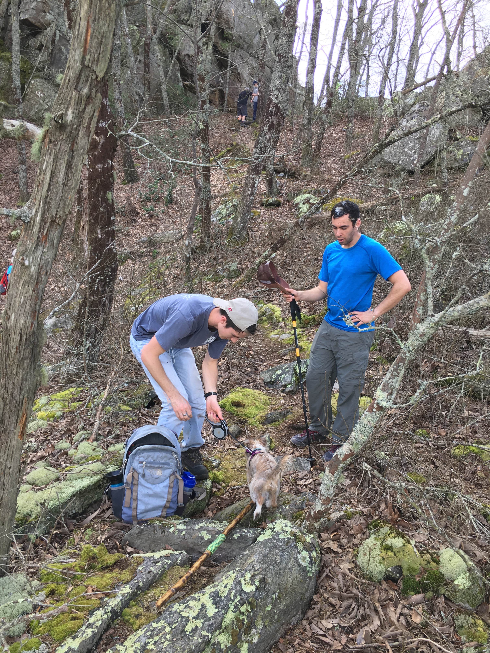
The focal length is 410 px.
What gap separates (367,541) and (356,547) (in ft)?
0.43

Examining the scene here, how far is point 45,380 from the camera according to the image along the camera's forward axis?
2793mm

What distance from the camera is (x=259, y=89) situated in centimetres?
2252

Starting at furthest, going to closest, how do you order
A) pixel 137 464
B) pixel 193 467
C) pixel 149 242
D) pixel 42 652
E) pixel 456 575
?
pixel 149 242, pixel 193 467, pixel 137 464, pixel 456 575, pixel 42 652

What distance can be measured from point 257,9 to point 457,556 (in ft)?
97.7

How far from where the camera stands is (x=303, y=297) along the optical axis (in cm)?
464

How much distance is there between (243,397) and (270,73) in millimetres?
23450

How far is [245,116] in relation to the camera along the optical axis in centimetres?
2136

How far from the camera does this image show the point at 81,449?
4.69 m

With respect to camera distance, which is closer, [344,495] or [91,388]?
[344,495]

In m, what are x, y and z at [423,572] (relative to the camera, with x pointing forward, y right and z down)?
(3.02, 1.31, 1.80)

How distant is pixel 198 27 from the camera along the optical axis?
9.30 m

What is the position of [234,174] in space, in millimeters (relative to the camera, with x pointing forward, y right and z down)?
(16219, -425, -6003)

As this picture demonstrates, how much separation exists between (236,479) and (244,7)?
1115 inches

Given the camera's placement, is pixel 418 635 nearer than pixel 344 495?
Yes

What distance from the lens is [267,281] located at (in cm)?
464

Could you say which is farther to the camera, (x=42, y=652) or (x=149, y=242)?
(x=149, y=242)

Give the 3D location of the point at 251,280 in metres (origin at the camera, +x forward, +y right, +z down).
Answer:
(10.07, 0.16, -1.12)

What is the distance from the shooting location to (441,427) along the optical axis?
493cm

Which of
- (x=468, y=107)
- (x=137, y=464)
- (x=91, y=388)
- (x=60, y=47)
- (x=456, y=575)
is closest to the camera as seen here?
(x=456, y=575)

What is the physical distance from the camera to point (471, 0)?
931 cm

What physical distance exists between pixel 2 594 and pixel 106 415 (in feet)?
9.55

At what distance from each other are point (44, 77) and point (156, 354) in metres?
22.3
